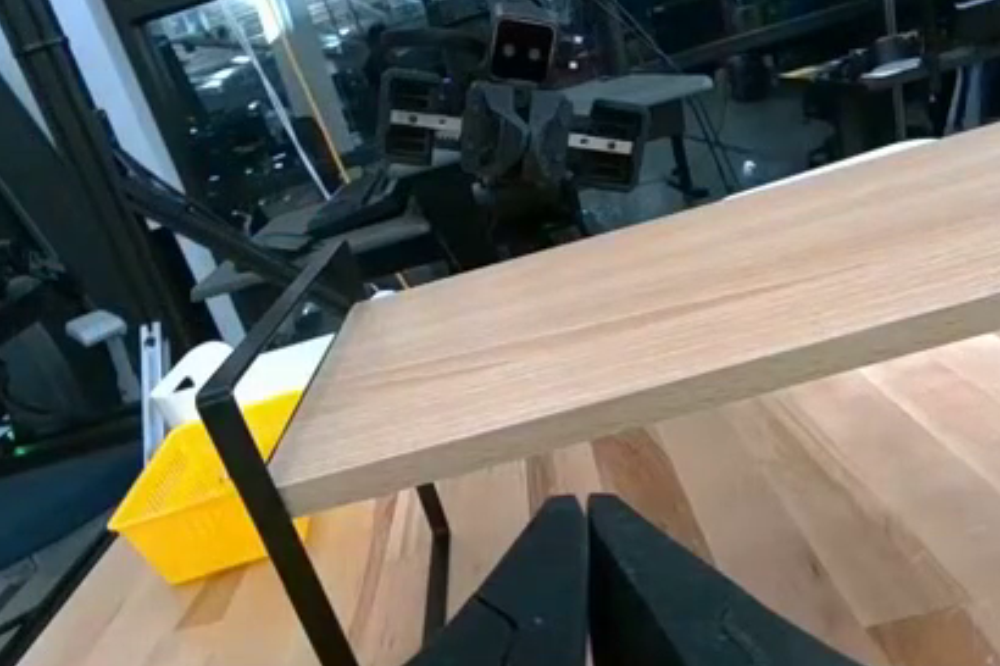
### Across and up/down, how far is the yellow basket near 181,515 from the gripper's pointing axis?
Left 21.4 centimeters; down 18.4 centimeters.

